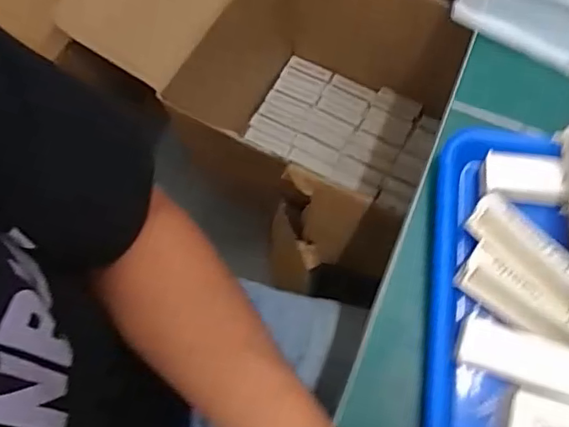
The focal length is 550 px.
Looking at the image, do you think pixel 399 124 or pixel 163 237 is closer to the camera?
pixel 163 237

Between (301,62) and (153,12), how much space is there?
322mm

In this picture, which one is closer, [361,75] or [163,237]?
[163,237]

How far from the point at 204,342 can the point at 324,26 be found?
2.794ft

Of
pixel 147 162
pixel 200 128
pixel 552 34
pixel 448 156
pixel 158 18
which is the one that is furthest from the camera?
pixel 158 18

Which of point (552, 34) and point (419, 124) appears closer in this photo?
point (552, 34)

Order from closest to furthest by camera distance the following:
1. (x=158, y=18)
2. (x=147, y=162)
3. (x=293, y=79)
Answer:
(x=147, y=162) → (x=158, y=18) → (x=293, y=79)

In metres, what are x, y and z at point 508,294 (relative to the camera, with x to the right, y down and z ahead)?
(0.162, 0.059, 0.383)

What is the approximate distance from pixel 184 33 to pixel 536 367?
0.928 metres

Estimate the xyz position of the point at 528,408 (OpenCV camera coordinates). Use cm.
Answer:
(16.4, 13.1, 36.4)

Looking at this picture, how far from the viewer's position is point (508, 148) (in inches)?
16.32

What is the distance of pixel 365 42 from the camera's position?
3.492 feet

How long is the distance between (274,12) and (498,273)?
0.867m

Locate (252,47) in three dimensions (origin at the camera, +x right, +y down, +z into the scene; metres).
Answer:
(-0.068, -0.364, 1.187)

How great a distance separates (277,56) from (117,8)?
12.87 inches

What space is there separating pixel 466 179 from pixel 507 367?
153mm

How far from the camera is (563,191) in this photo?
0.395m

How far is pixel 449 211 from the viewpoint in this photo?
0.422m

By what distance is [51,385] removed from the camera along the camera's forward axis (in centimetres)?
30.5

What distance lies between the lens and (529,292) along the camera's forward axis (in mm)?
377

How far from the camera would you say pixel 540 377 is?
14.42 inches

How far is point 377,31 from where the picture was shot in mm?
1022

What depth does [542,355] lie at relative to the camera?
36.6 cm
